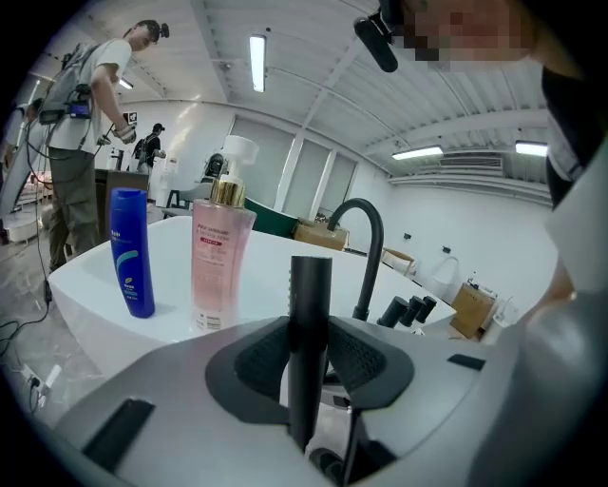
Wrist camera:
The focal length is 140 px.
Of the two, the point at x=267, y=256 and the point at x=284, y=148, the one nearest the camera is the point at x=267, y=256.
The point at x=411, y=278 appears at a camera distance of 9.1ft.
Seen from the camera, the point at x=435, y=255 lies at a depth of 8.9ft.
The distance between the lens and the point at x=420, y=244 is 10.3ft.
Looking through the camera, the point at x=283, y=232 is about 10.6ft away.
